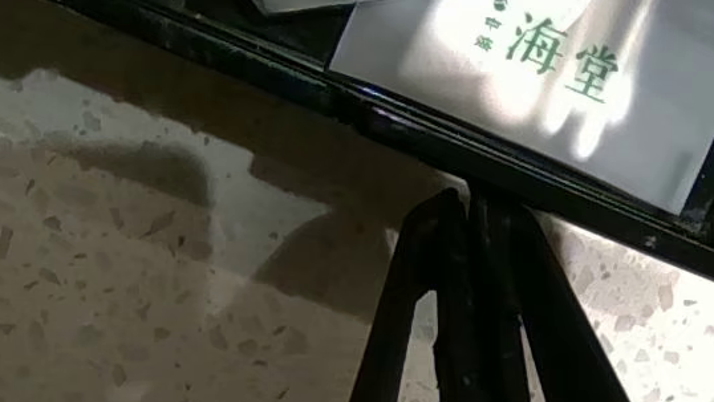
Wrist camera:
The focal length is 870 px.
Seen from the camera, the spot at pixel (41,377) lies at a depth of 16.8 cm.
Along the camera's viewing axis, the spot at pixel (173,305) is 17.0 cm out.
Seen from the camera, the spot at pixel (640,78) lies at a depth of 14.6 cm.
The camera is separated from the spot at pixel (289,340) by 17.3 cm.
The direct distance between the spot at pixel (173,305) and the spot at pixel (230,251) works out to 1.6 cm.
